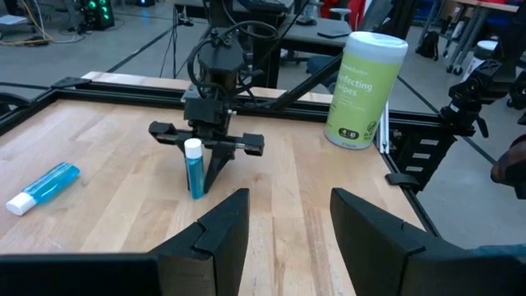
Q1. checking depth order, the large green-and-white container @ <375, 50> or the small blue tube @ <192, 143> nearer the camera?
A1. the small blue tube

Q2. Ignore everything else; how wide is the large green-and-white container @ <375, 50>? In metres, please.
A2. around 0.099 metres

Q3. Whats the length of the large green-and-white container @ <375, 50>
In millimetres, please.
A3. around 227 millimetres

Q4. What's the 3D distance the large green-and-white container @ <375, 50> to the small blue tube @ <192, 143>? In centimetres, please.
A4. around 34.5 centimetres

